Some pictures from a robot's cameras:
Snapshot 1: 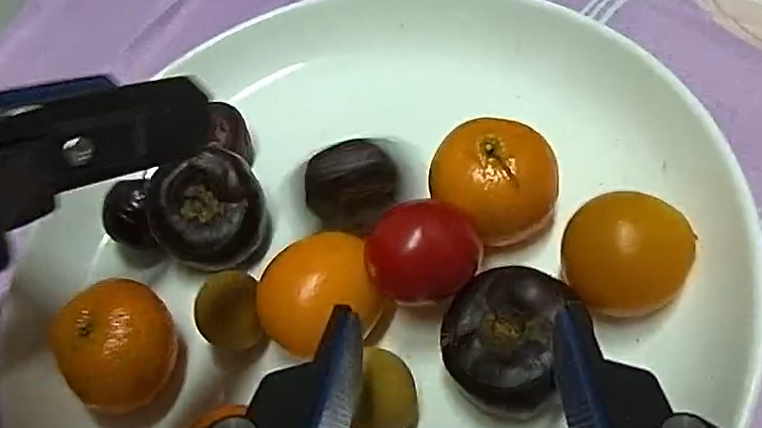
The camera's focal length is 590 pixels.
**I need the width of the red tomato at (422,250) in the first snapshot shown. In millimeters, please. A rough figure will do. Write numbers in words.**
Thirty millimetres.

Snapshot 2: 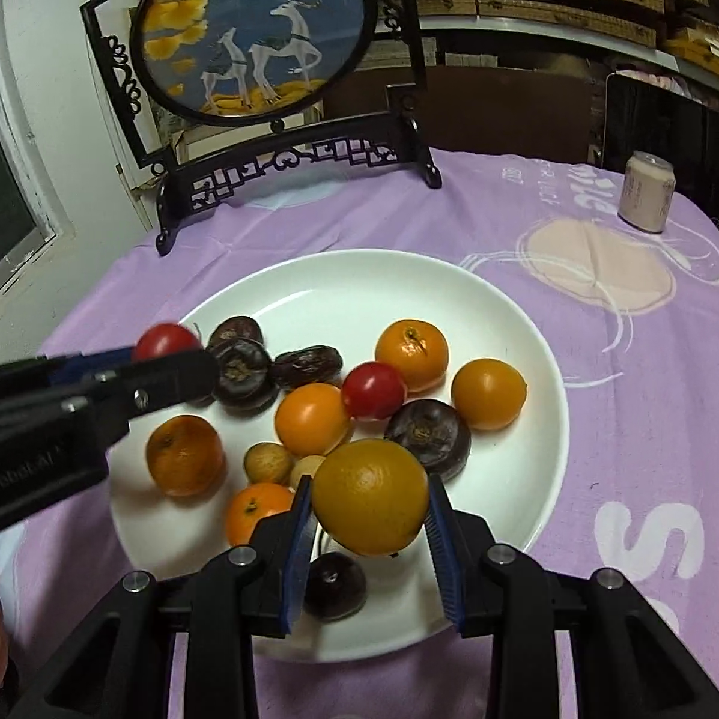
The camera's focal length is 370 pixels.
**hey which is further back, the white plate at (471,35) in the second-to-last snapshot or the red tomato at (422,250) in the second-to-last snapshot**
The white plate.

